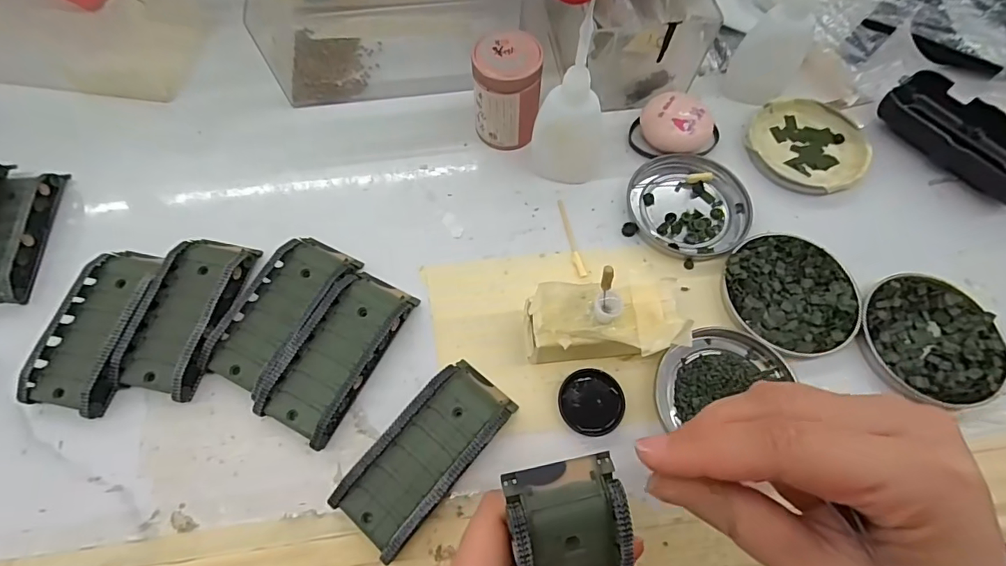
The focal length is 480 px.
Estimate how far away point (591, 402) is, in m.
0.265
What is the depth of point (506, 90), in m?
0.305
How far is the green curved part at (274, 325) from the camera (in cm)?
28.4
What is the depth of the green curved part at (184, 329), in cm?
28.3
